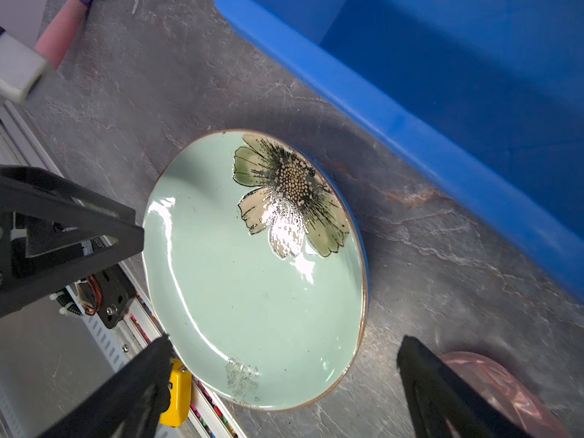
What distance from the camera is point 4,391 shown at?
1.544 ft

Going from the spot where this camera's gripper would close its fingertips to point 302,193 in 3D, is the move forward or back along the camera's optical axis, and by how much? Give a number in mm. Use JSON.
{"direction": "forward", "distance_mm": 73}

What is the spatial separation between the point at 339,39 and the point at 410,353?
0.19m

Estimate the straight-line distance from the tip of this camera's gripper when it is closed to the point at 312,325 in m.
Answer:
0.10

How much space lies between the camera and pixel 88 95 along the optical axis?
298 millimetres

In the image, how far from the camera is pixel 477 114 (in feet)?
0.50

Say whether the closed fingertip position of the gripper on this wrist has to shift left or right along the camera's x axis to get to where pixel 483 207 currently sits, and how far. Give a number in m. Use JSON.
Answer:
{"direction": "right", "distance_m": 0.065}

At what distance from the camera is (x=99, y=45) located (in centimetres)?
28.2

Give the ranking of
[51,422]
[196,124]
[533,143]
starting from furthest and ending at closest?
[51,422]
[196,124]
[533,143]

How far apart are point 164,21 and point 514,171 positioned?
1.060 feet

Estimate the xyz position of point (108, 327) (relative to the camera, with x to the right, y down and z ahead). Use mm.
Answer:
(-238, 131, 315)

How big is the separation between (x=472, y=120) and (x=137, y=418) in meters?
0.21

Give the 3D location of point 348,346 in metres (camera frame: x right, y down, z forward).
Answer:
(0.037, 0.079, 0.167)

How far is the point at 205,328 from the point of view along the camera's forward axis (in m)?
0.23

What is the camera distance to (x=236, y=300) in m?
0.22

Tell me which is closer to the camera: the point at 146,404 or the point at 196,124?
the point at 146,404

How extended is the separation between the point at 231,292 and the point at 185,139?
0.498 ft

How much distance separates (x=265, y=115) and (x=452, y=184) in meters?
0.17

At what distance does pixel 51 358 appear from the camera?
393 mm

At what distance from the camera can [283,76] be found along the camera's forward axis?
202 millimetres

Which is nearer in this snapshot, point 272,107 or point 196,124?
point 272,107

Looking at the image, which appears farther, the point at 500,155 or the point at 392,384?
the point at 392,384

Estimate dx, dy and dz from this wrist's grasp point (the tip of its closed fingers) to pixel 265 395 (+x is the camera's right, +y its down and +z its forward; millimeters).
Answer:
(-17, 79, 96)

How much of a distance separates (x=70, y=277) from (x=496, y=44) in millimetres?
273

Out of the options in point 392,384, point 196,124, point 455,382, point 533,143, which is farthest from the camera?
point 196,124

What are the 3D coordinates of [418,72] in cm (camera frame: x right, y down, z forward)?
(8.2, -9.0, 16.0)

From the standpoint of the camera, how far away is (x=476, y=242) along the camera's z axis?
0.17 m
